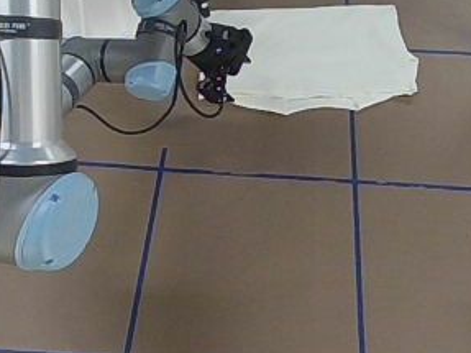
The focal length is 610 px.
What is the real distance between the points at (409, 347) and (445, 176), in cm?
38.6
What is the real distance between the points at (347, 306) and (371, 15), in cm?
77.0
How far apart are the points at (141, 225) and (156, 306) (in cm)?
17.3
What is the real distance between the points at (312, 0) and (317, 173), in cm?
55.8
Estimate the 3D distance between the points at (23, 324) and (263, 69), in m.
0.760
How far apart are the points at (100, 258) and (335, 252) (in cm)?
43.9
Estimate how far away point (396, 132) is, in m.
1.311
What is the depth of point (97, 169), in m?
1.248
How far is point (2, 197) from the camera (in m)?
0.665
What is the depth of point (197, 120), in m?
1.328
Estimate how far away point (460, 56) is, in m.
1.447
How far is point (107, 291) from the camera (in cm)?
109.1
